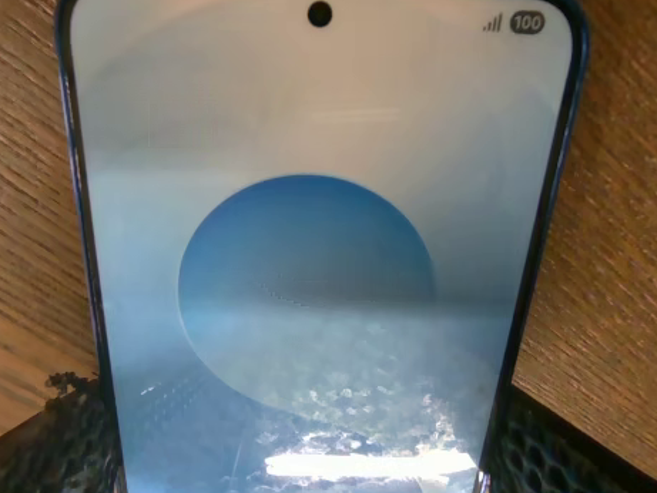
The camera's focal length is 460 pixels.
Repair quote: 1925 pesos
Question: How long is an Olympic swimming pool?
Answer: 50 metres

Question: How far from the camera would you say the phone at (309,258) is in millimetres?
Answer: 81 mm.

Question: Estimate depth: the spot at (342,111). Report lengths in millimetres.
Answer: 73 mm.

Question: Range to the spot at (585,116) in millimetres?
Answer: 77 mm.

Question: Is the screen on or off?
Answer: The screen is on, showing a pale background with a blue round shape.

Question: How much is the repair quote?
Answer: The repair quote is 1925 pesos.

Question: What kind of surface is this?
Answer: It is a brown surface with a wood grain.

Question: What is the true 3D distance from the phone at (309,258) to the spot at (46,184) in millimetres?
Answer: 48 mm.

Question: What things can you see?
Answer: I can see a smartphone, a brown wood-grain surface and dark textured gripper fingers at the lower edges.

